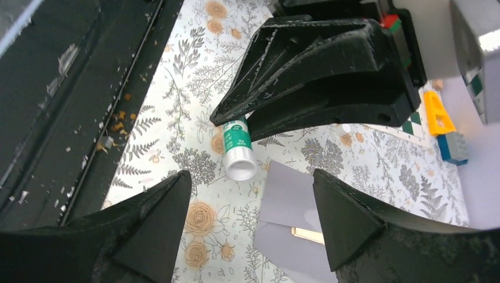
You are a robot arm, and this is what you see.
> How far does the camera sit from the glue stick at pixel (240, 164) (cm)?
15.9 cm
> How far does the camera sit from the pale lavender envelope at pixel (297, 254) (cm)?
35.4 cm
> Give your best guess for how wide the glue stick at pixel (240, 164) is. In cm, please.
1.8 cm
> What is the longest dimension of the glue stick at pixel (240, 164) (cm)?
4.4 cm
